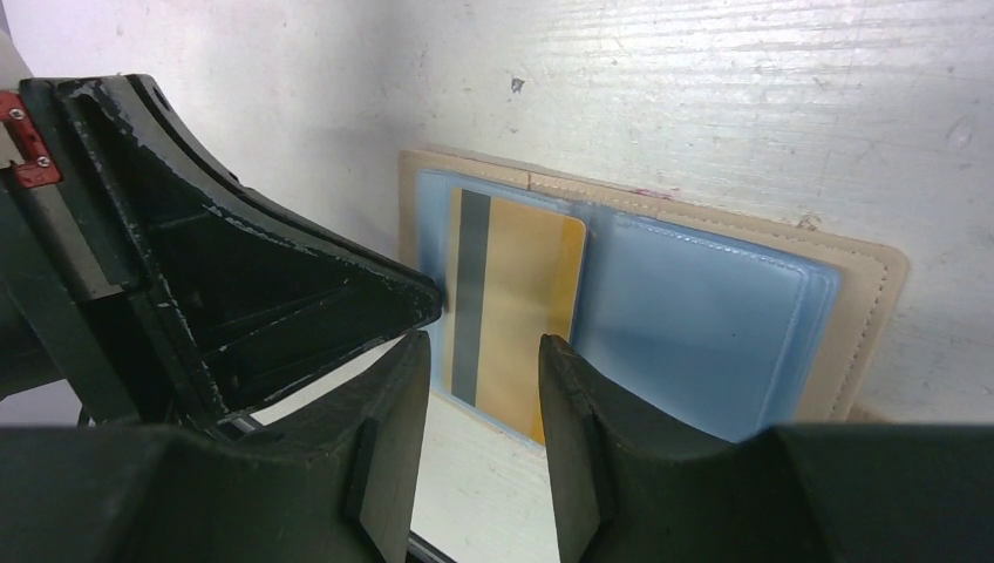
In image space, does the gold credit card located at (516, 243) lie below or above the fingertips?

above

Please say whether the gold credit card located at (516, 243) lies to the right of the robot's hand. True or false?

true

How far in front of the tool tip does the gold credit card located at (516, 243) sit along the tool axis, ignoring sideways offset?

1.6 in

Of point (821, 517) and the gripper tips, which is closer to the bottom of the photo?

point (821, 517)

